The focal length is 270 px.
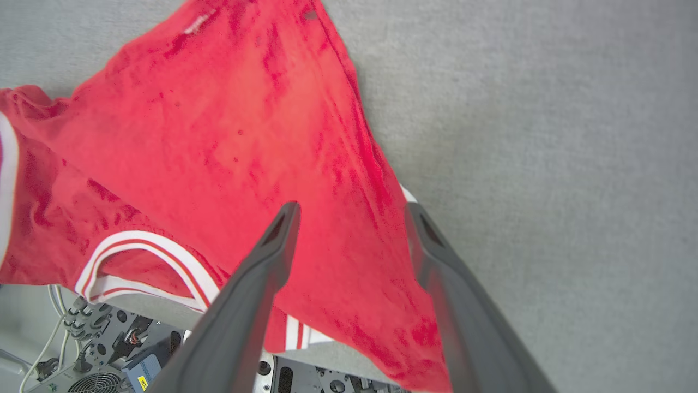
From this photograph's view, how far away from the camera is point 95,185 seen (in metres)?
0.205

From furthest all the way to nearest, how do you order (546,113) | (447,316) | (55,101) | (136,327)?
(136,327), (55,101), (546,113), (447,316)

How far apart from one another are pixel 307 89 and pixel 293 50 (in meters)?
0.027

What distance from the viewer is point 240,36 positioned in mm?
169

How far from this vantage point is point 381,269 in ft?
0.539

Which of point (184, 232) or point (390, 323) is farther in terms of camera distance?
point (184, 232)

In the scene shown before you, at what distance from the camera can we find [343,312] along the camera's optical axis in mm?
173

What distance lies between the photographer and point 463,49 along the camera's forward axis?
0.513ft

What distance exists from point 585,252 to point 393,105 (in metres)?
0.150

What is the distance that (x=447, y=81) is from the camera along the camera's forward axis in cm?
16.0

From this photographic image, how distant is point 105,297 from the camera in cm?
23.9

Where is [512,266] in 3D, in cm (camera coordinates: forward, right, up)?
(16.7, 10.5, -4.6)

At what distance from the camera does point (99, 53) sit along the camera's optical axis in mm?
198

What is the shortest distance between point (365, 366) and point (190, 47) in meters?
0.260

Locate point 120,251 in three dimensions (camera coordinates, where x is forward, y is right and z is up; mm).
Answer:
(213, -186, -47)

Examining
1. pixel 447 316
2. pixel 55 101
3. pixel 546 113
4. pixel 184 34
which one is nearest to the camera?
pixel 447 316

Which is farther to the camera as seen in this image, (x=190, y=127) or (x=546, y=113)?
(x=190, y=127)

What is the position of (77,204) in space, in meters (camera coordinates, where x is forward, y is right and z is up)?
(0.209, -0.221, -0.009)

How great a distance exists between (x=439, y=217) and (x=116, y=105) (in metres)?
0.243

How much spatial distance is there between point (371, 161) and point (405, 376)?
14.0 centimetres

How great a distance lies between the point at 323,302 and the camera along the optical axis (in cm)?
17.5

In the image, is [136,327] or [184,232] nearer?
[184,232]

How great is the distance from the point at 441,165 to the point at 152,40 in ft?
0.700
